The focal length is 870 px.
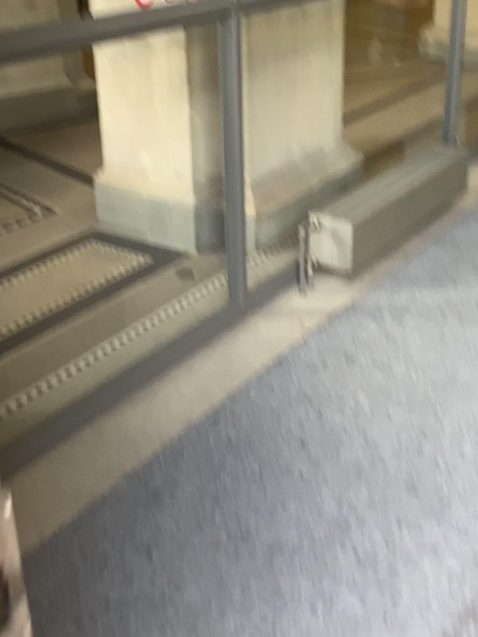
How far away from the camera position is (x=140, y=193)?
13.0ft

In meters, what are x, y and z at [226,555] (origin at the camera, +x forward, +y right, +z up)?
(2.17, -0.03, -0.57)

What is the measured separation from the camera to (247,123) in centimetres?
371

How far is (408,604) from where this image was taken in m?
2.02

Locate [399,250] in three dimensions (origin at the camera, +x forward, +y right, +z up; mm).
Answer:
(3814, 704, 296)

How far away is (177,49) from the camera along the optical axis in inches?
142

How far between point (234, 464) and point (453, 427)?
661 mm

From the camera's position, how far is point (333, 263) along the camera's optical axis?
11.2 feet

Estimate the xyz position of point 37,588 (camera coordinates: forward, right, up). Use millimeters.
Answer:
(2073, -463, -616)

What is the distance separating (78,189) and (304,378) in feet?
7.84

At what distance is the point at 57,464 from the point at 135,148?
182 centimetres

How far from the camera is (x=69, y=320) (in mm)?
3326

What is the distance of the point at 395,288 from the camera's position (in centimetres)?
349

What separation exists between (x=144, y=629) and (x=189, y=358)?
1182 millimetres

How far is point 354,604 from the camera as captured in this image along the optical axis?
2020 millimetres

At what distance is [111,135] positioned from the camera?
3.92 m

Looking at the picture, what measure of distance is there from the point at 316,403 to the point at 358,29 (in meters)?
2.61
